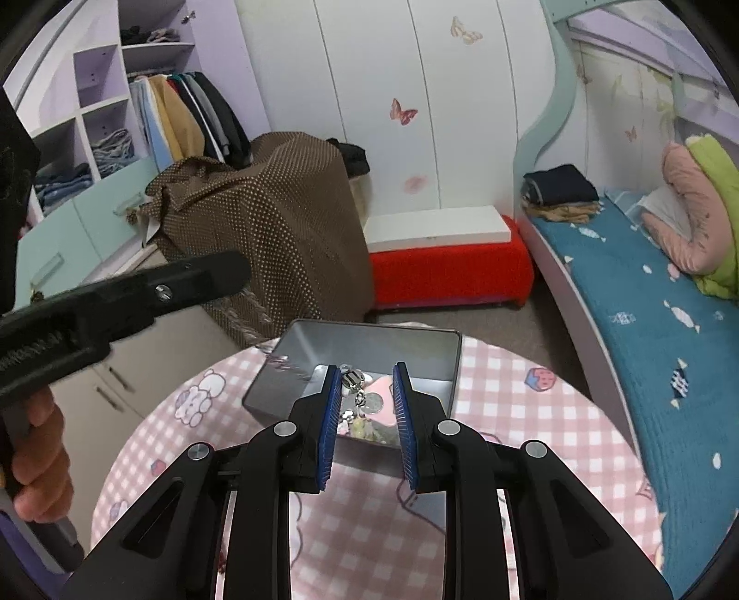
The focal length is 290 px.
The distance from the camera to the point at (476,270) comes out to 1125 millimeters.
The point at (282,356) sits 233 millimeters from the camera.
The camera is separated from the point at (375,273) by 1201 millimeters.
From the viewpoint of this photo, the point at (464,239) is 1097 millimeters away.
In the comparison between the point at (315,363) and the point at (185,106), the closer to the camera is the point at (315,363).
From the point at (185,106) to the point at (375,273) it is 1089 millimeters.
